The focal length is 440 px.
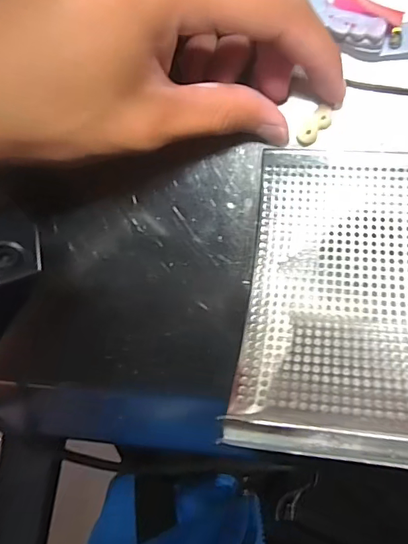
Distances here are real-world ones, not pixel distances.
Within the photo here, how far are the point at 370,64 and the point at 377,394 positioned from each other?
12.9 centimetres

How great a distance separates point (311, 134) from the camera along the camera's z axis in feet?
0.59

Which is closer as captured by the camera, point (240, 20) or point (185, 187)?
point (240, 20)

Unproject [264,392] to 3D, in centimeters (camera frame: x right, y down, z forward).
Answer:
(2.2, 4.0, 15.9)

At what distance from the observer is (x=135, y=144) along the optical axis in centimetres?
15.8

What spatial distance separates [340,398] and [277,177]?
92 mm

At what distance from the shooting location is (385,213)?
18.4 cm

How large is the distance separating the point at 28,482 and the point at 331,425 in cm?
39.5

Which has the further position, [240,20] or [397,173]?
[397,173]

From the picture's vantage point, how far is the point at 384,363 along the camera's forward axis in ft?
0.51

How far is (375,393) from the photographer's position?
5.92 inches

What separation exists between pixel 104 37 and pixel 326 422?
0.14 meters

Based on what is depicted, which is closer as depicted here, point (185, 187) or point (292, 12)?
point (292, 12)

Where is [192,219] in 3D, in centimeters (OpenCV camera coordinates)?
(-0.5, -2.6, 20.8)

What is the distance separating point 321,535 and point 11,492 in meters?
0.28

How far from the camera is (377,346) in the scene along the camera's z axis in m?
0.16

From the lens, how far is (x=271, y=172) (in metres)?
0.19

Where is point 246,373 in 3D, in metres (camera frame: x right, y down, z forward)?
(0.017, 0.034, 0.165)

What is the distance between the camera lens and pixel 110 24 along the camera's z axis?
0.12 m

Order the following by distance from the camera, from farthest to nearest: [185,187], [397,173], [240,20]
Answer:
1. [185,187]
2. [397,173]
3. [240,20]

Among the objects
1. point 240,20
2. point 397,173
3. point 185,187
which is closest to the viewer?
point 240,20

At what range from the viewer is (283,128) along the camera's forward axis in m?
0.18

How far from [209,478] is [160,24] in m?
0.41
